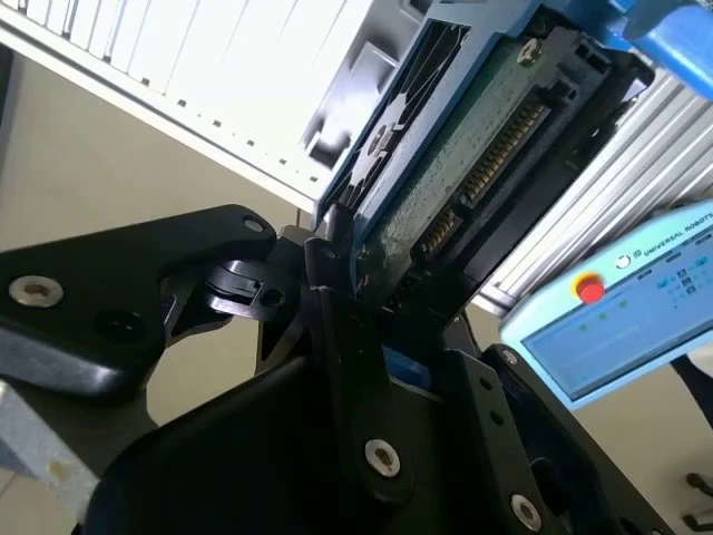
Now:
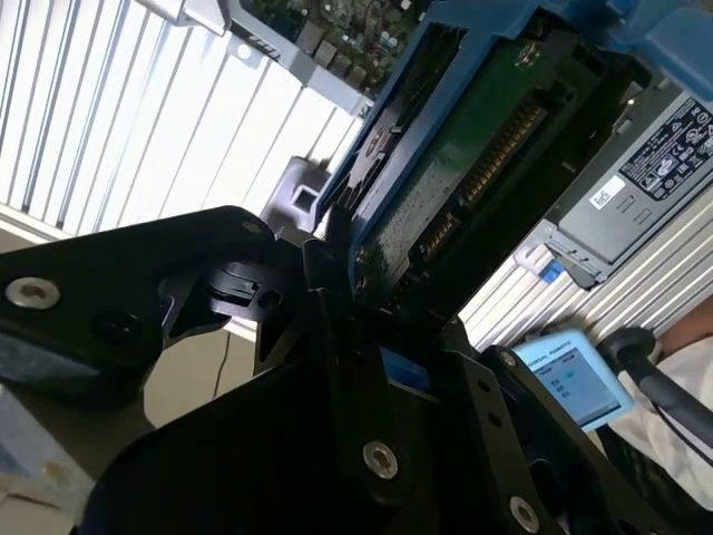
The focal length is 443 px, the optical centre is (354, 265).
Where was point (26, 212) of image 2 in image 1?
[64, 43]
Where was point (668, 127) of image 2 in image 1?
out of view
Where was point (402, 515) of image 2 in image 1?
on the gripper
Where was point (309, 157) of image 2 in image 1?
out of view
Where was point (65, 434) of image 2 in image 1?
on the gripper
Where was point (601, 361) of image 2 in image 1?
out of view
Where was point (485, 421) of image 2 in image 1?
on the gripper
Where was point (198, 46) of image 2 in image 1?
out of view
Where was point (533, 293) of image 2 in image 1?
[668, 155]
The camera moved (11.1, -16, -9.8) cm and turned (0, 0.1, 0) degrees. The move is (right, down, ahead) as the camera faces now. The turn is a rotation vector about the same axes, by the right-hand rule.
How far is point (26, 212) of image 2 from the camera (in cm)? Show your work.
In image 1: (64, 43)
Lens distortion: small
Corrected for the turn = (64, 43) rotated by (0, -0.1, 0) degrees = (63, 43)
Shift in y = 43 − 212 = -169 px
Pixels from centre = 43 − 265 = -222 px
Depth = (focal length × move down − pixels from centre × move ahead) ÷ shift = (443 × (-16) − (-222) × (-9.8)) ÷ (-169) = (-7088 − 2175.6) ÷ (-169) = -9263.6 ÷ (-169) = 54.8 cm
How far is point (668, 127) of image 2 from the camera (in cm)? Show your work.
In image 1: out of view, so can't triangulate
Depth by eye ≈ 31.6 cm
